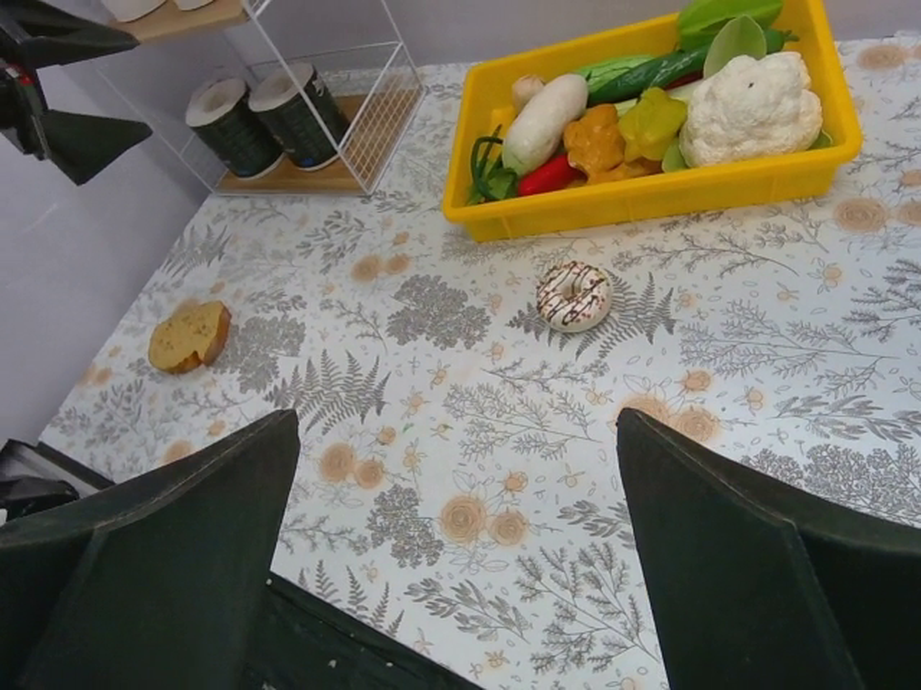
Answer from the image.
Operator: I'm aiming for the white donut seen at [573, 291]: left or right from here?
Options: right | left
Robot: right
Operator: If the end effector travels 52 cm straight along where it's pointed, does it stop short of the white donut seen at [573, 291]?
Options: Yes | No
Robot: No
